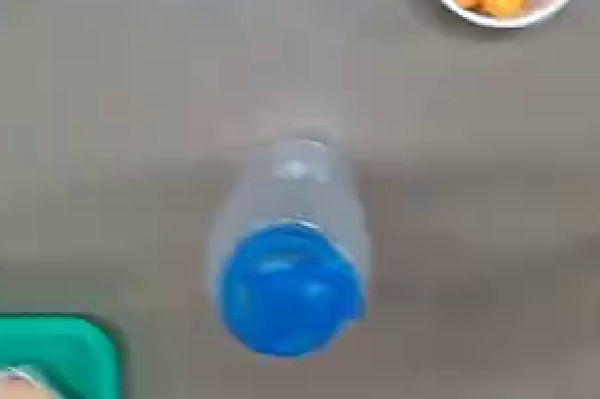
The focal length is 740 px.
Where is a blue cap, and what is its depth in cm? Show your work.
Position in the image: (289, 287)
Edge pixels: (233, 333), (336, 249)
Size in pixels = √((336 − 233)² + (333 − 249)²) = 133 px
Physical size ≈ 6.1 cm
Distance = focal length × physical size / size in pixels = 740 × 6.1 / 133 = 33.9 cm
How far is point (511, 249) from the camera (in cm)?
59.6
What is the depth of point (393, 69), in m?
0.562
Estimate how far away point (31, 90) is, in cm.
55.5
